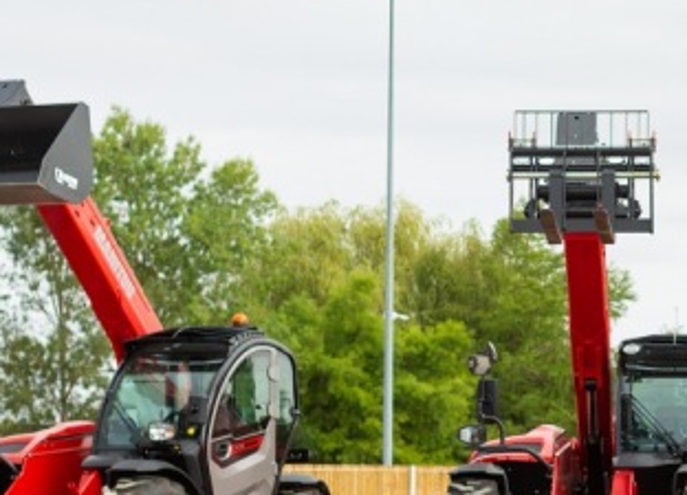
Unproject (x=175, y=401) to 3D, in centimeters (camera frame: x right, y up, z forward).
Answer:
(-156, -143, 2377)

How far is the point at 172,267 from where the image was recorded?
69659 mm

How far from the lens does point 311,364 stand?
66343 millimetres

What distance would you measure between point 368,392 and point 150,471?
4356 cm

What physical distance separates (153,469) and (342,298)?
4584cm

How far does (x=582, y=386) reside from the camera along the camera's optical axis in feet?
82.9

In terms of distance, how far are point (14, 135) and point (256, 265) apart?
181 feet

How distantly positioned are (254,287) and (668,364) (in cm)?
4811

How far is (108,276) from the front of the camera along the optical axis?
24.4 meters

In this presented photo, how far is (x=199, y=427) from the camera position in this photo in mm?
23252

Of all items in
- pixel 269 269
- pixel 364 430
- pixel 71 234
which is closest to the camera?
pixel 71 234

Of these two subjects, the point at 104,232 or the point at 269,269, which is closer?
the point at 104,232

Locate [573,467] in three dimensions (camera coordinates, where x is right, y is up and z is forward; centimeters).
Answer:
(235, -225, 2608)

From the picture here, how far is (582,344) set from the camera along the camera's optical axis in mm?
24895

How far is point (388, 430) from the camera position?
42203mm

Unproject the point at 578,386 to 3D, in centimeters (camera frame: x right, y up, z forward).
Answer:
(232, -137, 2533)

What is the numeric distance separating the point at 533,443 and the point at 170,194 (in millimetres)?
45600

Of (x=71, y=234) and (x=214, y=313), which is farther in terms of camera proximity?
(x=214, y=313)

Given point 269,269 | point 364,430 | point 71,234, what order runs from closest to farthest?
point 71,234, point 364,430, point 269,269

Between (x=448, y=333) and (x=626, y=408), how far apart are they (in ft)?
146

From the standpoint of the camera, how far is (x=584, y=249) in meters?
23.4

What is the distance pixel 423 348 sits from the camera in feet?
228

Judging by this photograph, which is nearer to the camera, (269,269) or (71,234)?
(71,234)
